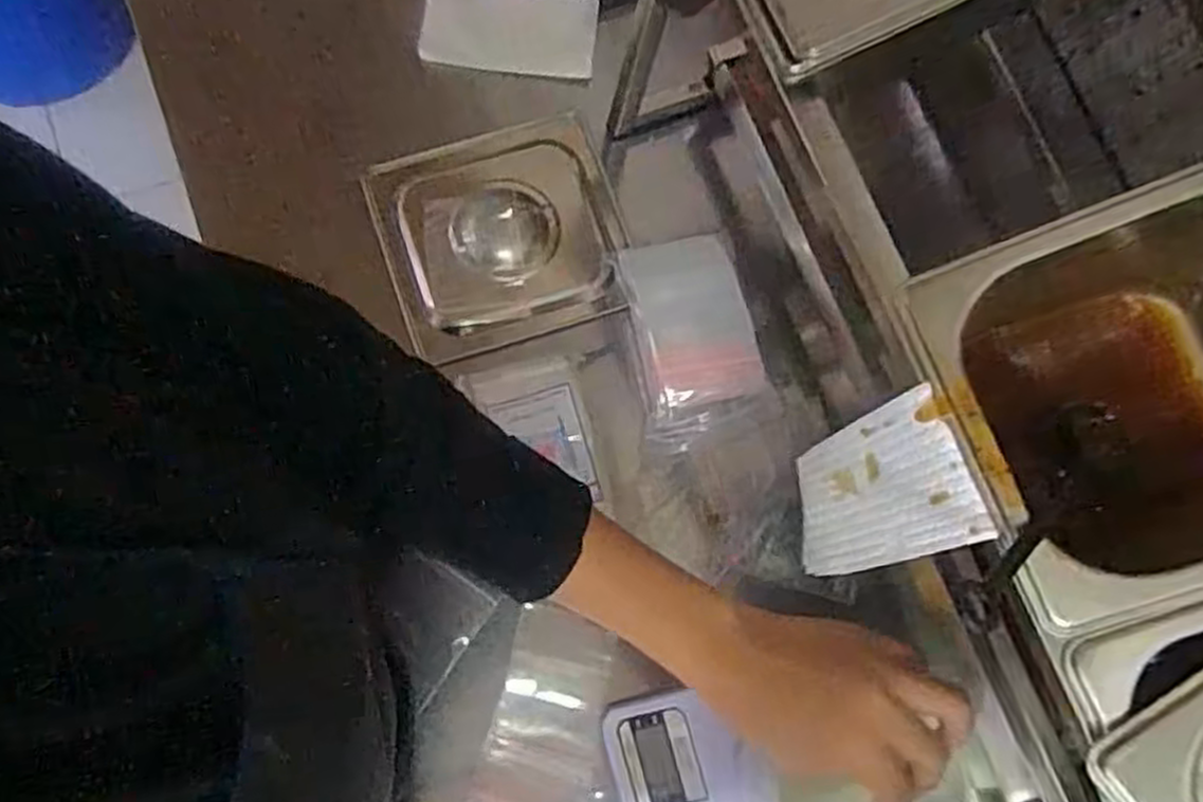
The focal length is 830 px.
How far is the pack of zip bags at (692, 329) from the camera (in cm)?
56.4
